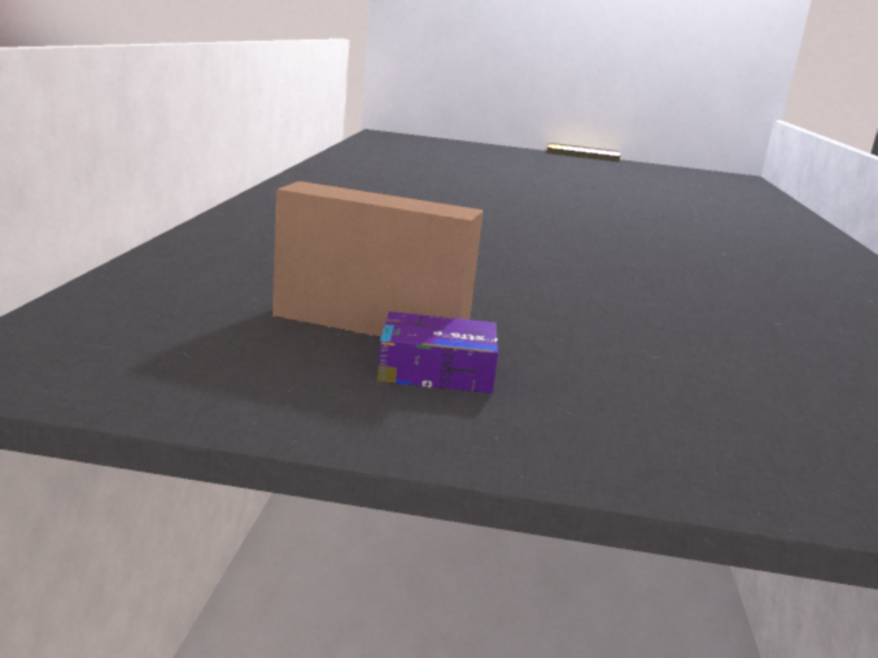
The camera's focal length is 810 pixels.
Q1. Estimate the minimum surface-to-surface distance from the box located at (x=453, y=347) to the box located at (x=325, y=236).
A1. 14 millimeters

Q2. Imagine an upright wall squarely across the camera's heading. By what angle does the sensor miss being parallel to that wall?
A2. 21 deg

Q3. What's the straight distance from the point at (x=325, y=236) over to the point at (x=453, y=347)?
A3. 200 millimeters

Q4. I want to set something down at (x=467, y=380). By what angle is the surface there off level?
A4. 90 deg

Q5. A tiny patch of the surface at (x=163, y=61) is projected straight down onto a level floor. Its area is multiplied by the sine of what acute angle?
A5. 0 deg

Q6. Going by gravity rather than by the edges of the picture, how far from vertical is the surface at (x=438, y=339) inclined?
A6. 89 deg

